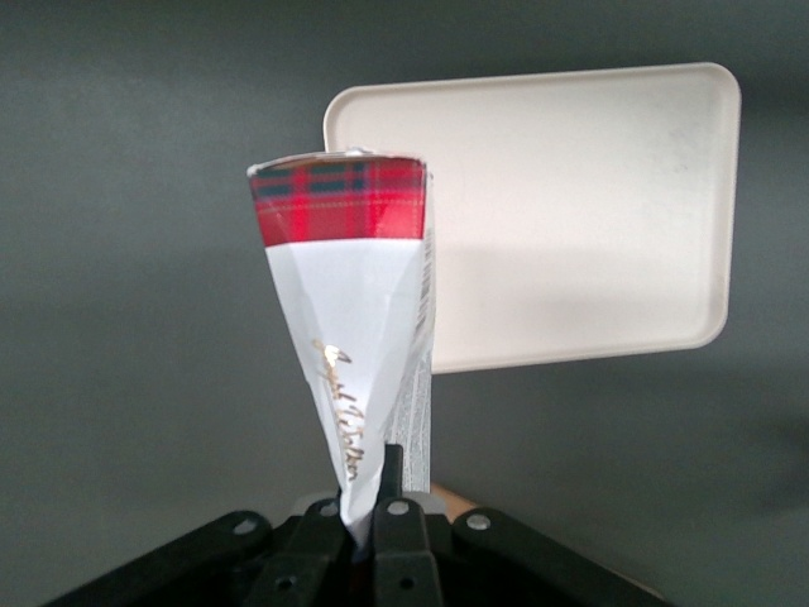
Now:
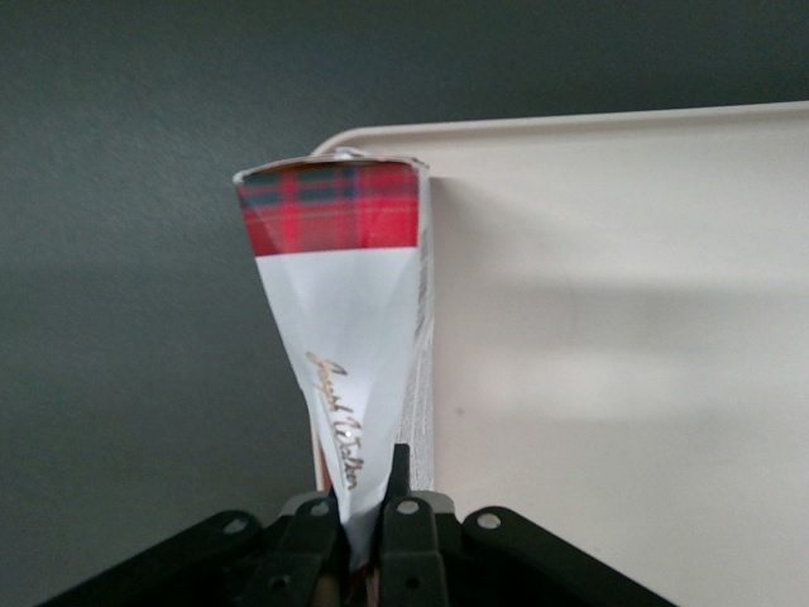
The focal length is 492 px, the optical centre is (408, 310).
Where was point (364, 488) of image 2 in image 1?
moved
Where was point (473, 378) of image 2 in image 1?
hidden
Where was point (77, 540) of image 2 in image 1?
[207, 313]
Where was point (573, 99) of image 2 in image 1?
[457, 70]
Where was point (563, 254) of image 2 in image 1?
[456, 149]
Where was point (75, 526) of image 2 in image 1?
[205, 305]
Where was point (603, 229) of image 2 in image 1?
[475, 136]
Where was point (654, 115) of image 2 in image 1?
[496, 78]
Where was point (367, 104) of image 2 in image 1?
[356, 73]
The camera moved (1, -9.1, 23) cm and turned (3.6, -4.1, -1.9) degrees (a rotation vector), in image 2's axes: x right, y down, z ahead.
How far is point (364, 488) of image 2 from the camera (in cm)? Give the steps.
In image 1: it moved, so can't triangulate
Depth ≈ 12.0 cm
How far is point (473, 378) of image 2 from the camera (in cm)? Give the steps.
In image 1: hidden, so can't triangulate
Depth ≈ 23.0 cm
